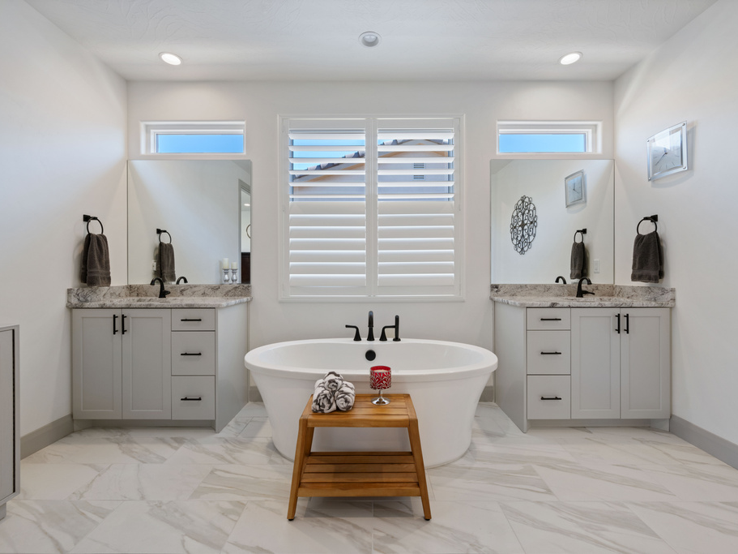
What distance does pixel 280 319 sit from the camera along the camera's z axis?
3.17 m

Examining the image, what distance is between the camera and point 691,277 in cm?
240

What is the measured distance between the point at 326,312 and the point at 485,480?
168 centimetres

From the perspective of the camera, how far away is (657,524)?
1644 millimetres

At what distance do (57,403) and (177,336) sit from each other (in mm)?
831

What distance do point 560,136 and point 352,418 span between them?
2.84 meters

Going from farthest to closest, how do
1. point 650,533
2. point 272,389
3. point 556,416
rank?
point 556,416
point 272,389
point 650,533

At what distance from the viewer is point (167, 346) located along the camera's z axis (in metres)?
2.62

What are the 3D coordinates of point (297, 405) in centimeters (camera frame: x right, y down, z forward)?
(-39, 69, 213)

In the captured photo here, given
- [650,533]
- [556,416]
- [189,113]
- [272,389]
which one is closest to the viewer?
[650,533]

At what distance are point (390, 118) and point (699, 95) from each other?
1983mm

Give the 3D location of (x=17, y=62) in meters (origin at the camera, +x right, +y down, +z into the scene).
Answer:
(-1.95, -1.19, 2.19)

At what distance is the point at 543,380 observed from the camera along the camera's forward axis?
8.54ft

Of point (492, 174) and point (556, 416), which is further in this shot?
point (492, 174)

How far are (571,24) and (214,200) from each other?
277 centimetres

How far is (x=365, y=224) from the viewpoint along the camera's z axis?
3133mm

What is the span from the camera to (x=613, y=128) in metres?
3.15

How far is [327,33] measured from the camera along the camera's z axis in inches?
98.6

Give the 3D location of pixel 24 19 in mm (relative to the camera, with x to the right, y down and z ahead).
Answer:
(-1949, -1459, 2233)

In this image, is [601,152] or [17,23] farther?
[601,152]

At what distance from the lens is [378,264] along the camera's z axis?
3.15 meters

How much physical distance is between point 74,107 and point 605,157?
3.89m

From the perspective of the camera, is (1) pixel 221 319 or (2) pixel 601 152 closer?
(1) pixel 221 319
